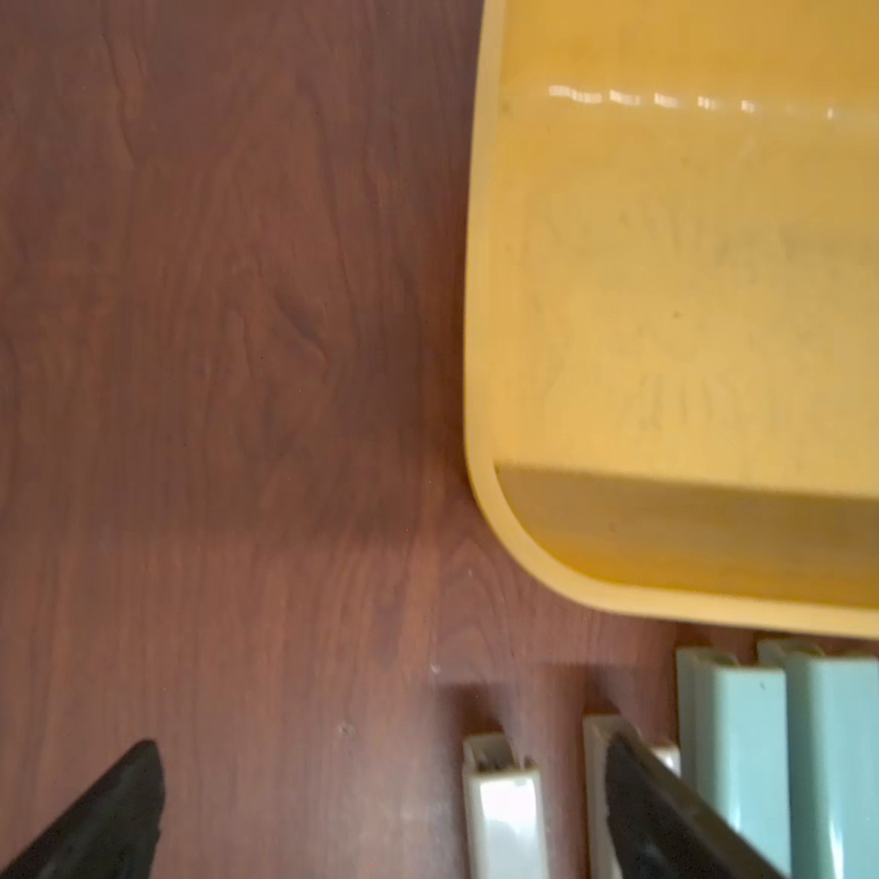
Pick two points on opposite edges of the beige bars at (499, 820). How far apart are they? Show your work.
Actual span ≈ 2.7 cm
Edge pixels: (466, 823), (543, 818)
Apparent span = √((543 - 466)² + (823 - 818)²) = 77 px
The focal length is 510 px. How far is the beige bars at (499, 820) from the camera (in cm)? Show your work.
Distance from the camera = focal length · actual span / apparent span = 510 · 2.7 / 77 = 17.9 cm
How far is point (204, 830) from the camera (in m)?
0.209
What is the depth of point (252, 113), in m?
0.251
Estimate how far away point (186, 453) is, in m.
0.228
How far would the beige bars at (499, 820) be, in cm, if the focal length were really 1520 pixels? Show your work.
Distance from the camera = focal length · actual span / apparent span = 1520 · 2.7 / 77 = 53.3 cm
